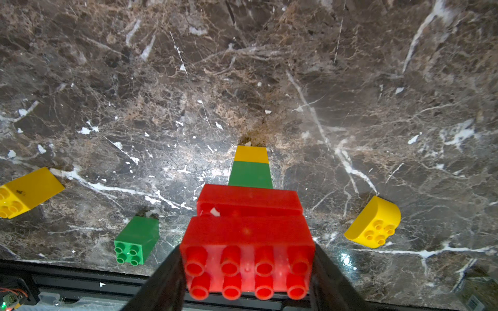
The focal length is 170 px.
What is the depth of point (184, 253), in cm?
8.1
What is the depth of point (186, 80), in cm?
16.8
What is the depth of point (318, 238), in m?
0.237
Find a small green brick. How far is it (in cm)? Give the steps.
Pixel: (135, 241)
Opposite edges: (121, 231), (152, 250)
Apparent size = √((152 - 121)² + (250 - 231)²) = 36 px
True size ≈ 4.2 cm
Distance from the camera = focal length × true size / apparent size = 170 × 4.2 / 36 = 19.8 cm
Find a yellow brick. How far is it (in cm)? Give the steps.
Pixel: (248, 153)
Opposite edges: (235, 152), (267, 155)
Apparent size = √((267 - 235)² + (155 - 152)²) = 32 px
True size ≈ 3.1 cm
Distance from the camera = focal length × true size / apparent size = 170 × 3.1 / 32 = 16.5 cm
